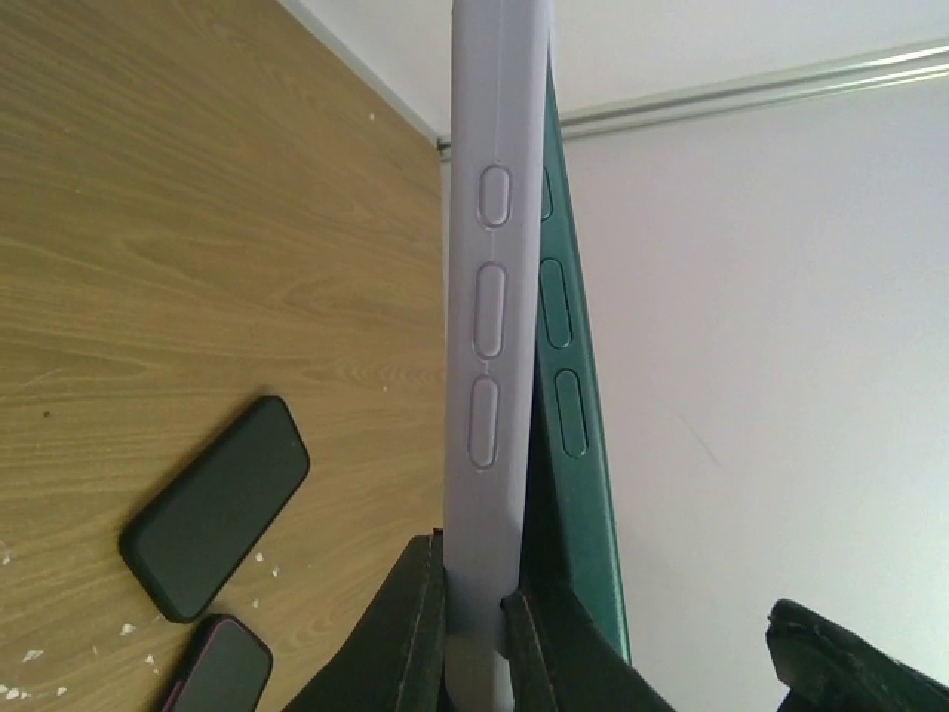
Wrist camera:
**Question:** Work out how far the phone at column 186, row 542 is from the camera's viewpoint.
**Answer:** 0.34 meters

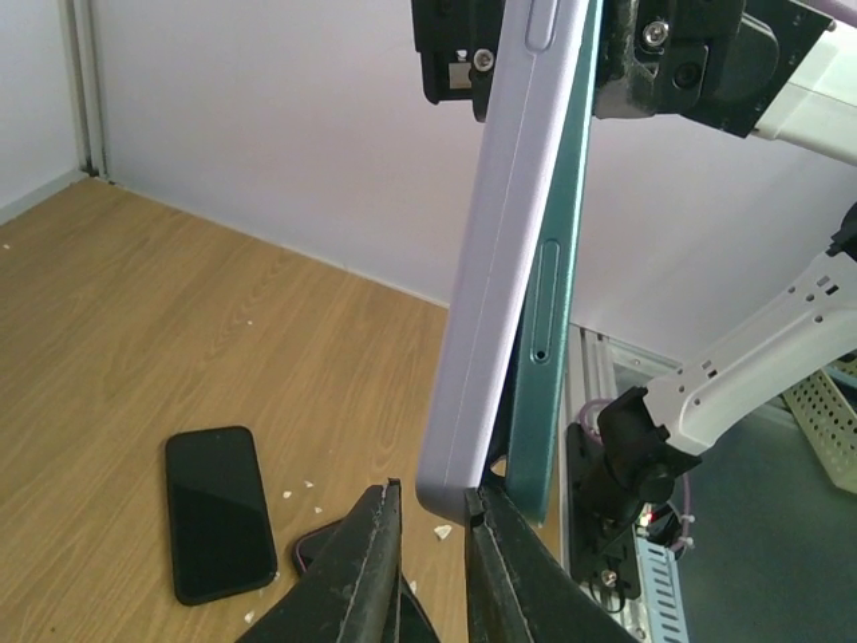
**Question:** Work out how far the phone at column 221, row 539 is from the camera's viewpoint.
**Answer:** 0.42 meters

